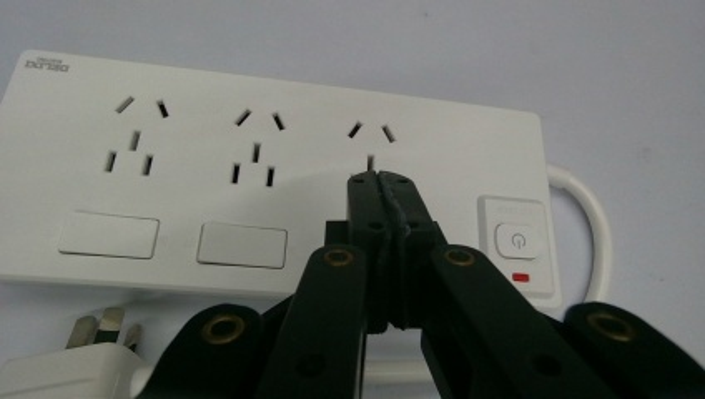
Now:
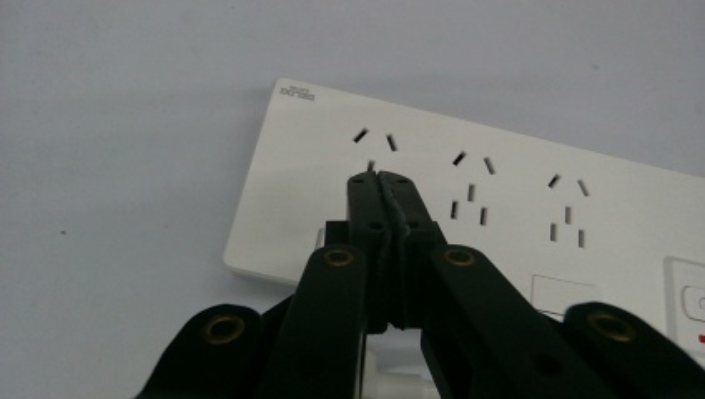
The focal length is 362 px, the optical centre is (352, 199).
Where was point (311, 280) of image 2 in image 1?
on the gripper
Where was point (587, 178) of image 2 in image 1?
[393, 123]
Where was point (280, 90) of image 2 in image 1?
[25, 64]
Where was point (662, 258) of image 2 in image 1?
[476, 198]
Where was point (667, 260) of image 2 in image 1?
[481, 199]
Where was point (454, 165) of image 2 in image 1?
[237, 125]
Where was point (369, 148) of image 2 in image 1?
[135, 118]
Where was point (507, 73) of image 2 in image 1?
[329, 28]
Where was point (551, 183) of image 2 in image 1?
[351, 133]
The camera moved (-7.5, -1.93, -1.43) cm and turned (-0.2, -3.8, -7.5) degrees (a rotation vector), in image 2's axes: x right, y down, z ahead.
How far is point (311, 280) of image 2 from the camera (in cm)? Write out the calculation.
Match in image 1: it moves with the camera, so can't triangulate
Estimated depth ≈ 6.8 cm
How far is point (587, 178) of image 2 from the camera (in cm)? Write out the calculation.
Match in image 1: (393, 123)
Lens distortion: small
Without the rotation = (393, 123) rotated by (0.2, 3.8, 7.5) degrees = (427, 129)
Shift in x = 427 − 587 = -160 px
Pixels from centre = 427 − 352 = 75 px
Depth = (focal length × move right − pixels from centre × move ahead) ÷ shift = (362 × (-7.5) − 75 × (-1.43)) ÷ (-160) = (-2715 − (-107.25)) ÷ (-160) = -2607.75 ÷ (-160) = 16.3 cm
